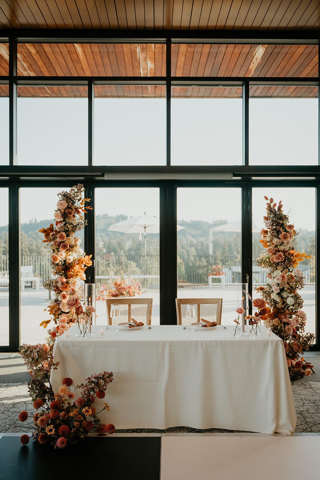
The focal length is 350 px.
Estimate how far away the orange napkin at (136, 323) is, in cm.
344.7
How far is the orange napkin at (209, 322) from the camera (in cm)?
340.0
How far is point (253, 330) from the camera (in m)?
3.137
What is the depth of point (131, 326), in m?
3.387
